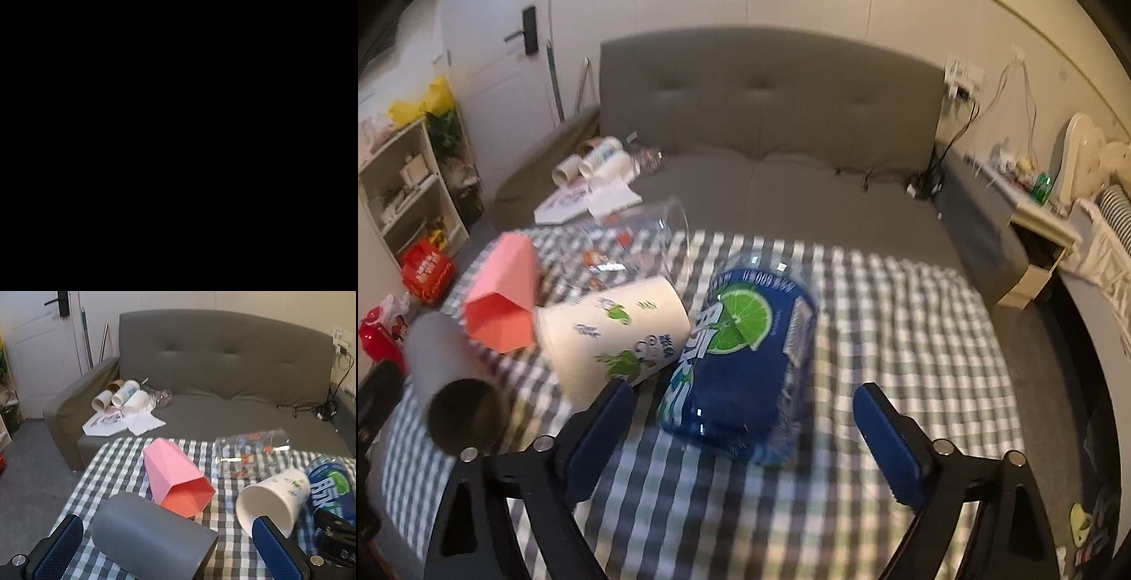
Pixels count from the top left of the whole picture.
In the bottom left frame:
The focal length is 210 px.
Is the surface at <125, 488> less than 10 centimeters away from where the picture was taken? Yes or no?
Answer:
No
Compute the depth of the pink faceted cup at <176, 479> in camera coordinates.
Answer:
Maybe 20.2 centimeters.
How much farther than the white paper cup at <274, 498> is the grey sofa at <224, 370> from the camera?
Answer:
Estimated 80.9 centimeters.
Which sits closer to the camera, the surface at <198, 520> or the grey cup at <154, 542>, in this frame?
Answer:
It looks like the grey cup at <154, 542> is nearer.
